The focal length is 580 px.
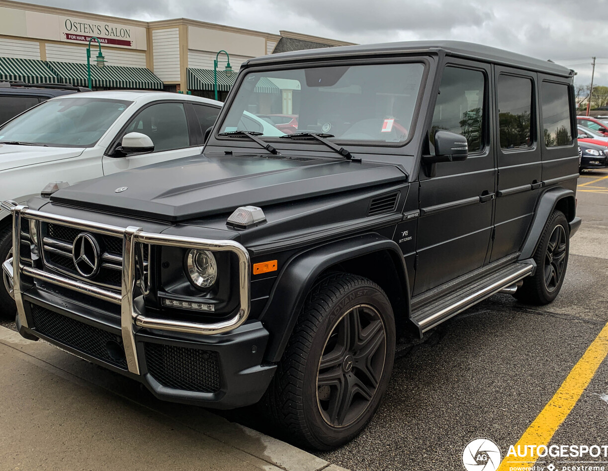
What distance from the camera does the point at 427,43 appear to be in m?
3.68

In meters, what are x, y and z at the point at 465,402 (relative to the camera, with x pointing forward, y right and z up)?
(3.49, 0.97, -1.00)

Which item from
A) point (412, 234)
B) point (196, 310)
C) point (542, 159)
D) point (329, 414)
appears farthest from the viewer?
point (542, 159)

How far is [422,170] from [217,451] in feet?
6.36

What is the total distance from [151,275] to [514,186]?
3.14 m

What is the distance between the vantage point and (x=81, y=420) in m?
3.00

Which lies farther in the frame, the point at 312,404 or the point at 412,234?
the point at 412,234

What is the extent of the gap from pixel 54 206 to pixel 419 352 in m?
2.67

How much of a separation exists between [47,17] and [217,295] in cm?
2611

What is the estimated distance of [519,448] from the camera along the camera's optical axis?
3.01 metres

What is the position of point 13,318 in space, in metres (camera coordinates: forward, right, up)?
(4.54, -2.29, -0.65)

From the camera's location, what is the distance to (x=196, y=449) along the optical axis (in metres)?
2.78

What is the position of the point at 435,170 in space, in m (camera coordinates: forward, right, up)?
(3.56, 0.81, 0.40)

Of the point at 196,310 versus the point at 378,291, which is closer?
the point at 196,310

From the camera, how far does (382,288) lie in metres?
3.28

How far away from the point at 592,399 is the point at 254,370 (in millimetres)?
2290

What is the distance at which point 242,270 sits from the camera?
2.36m

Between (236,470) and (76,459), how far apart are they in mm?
743

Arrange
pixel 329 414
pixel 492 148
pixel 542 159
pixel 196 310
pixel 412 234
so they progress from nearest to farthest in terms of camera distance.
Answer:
1. pixel 196 310
2. pixel 329 414
3. pixel 412 234
4. pixel 492 148
5. pixel 542 159

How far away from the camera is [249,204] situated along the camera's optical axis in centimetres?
267

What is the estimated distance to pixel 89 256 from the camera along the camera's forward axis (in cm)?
270

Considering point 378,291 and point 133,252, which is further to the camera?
point 378,291

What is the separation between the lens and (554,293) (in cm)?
549
